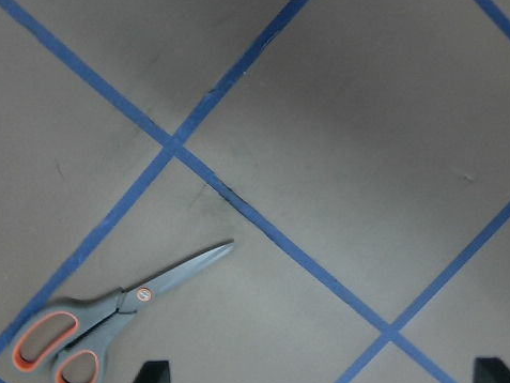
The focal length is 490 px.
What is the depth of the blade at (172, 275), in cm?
39.0
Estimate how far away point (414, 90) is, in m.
0.386
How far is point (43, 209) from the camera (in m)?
0.381
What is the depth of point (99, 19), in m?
0.358
